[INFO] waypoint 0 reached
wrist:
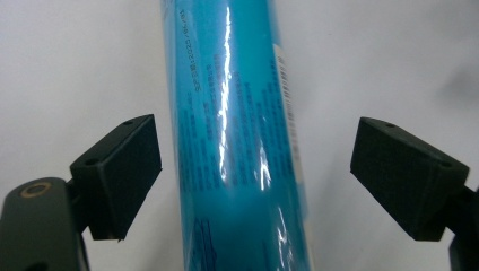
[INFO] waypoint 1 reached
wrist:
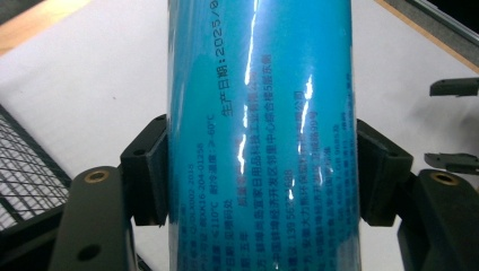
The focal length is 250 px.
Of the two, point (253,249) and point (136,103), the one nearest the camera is point (253,249).
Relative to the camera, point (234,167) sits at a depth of 0.064m.
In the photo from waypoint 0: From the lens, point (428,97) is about 0.158m away.
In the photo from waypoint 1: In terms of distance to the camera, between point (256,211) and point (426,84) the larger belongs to point (426,84).
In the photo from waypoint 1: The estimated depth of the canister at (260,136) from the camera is 0.063m.
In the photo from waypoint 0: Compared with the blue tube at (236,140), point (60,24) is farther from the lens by 0.062m.
